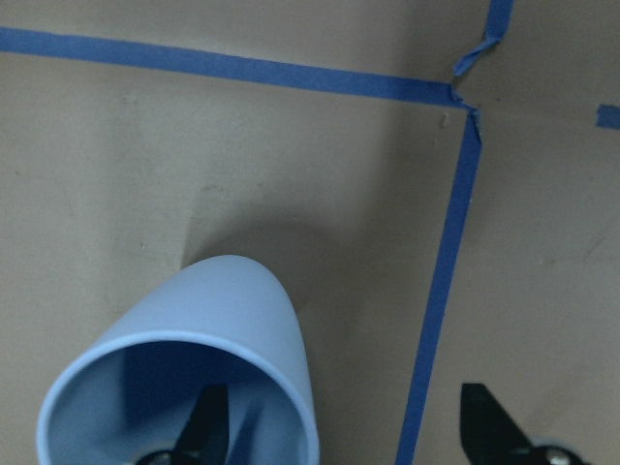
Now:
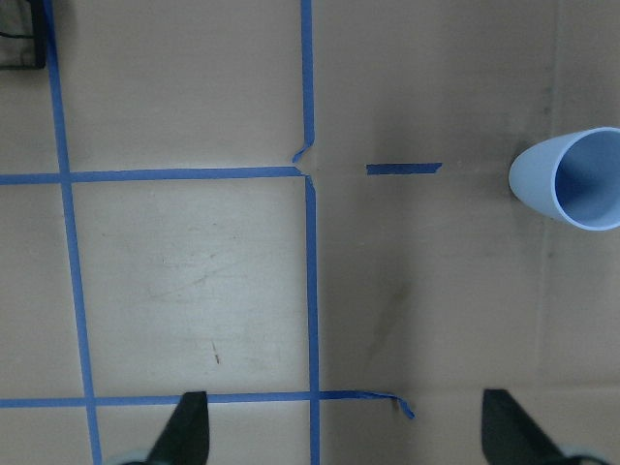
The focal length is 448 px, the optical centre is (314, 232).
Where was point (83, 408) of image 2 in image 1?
out of view
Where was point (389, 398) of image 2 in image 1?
out of view
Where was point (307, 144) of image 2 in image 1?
[491, 38]
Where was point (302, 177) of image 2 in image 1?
[463, 111]
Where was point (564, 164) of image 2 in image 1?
out of view
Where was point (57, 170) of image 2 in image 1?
out of view
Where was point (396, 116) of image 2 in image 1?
out of view
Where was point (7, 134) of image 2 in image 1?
out of view
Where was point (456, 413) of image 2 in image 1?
out of view
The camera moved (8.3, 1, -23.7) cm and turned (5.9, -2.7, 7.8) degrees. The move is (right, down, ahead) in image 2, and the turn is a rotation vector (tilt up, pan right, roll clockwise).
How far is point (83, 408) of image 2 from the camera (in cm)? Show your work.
Match in image 1: out of view, so can't triangulate
Depth by eye ≈ 48.5 cm
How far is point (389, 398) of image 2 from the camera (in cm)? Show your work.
Match in image 1: out of view, so can't triangulate
Depth by eye ≈ 48.7 cm
